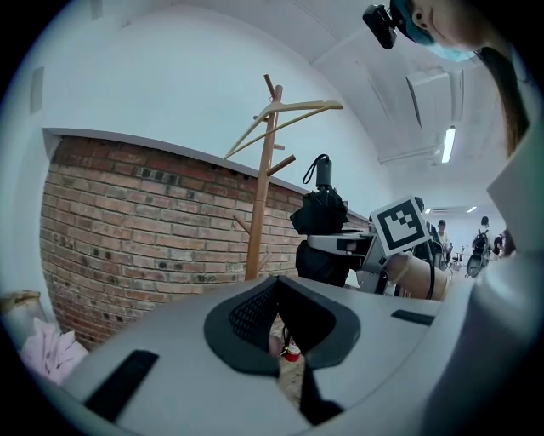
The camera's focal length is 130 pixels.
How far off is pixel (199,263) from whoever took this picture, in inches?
22 in
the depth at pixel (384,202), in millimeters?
2237 mm
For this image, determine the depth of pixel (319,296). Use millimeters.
70 mm
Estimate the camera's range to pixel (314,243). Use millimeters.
228 mm
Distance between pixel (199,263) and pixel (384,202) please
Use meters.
3.27 m
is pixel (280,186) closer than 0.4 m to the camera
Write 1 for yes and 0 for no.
0
